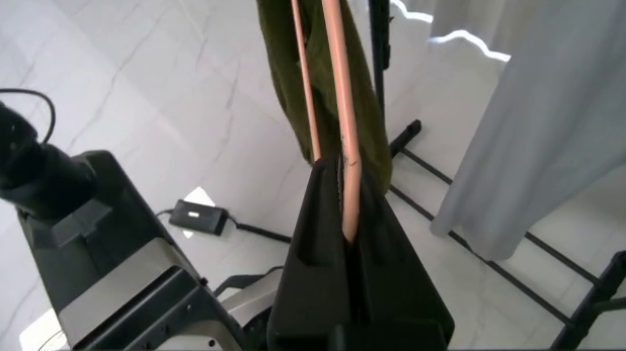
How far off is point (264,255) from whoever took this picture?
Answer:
Approximately 1125mm
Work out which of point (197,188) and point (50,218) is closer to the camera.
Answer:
Point (50,218)
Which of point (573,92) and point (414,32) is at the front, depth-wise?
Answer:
Point (573,92)
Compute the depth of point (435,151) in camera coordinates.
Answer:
Approximately 1179mm
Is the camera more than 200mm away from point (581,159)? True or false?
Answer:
True
